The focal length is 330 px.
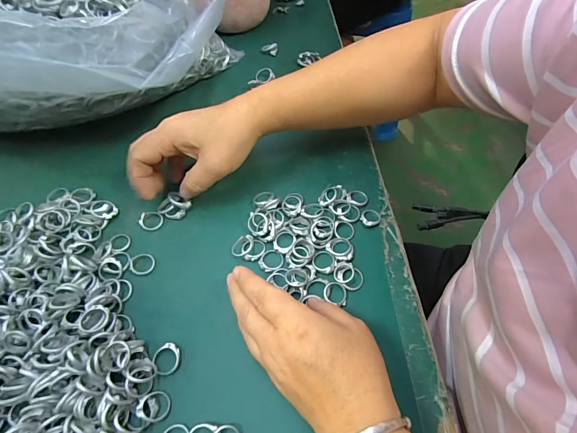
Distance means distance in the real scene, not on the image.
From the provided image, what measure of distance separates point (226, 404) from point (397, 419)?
5.01 inches

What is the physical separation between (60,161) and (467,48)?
1.364ft

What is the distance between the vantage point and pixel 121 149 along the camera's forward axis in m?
0.39

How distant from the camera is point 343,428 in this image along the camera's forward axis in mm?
186

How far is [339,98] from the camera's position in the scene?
0.993 feet

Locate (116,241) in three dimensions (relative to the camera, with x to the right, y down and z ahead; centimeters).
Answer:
(-15.7, 2.3, 32.6)

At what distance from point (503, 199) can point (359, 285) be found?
0.465 feet

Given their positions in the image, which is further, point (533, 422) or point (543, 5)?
point (543, 5)

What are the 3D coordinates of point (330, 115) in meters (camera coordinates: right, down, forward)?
(0.041, -0.096, 0.314)

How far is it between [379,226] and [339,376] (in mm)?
162

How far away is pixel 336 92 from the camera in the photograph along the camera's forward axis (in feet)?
0.98

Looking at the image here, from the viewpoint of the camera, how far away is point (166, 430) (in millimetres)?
243

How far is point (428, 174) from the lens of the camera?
1.20 m

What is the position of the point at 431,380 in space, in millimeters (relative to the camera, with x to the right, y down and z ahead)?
(111, 126, 247)

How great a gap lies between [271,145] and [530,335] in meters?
0.30

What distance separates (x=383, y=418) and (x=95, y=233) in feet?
0.96

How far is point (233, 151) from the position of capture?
300 mm

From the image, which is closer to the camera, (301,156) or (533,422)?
(533,422)

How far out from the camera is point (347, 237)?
317 mm

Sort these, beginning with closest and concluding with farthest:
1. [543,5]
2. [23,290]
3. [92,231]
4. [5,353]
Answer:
[543,5] < [5,353] < [23,290] < [92,231]

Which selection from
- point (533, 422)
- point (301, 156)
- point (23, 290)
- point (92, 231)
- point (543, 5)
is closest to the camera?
point (533, 422)

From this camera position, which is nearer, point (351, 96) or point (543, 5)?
point (543, 5)

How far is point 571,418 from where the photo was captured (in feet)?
0.55
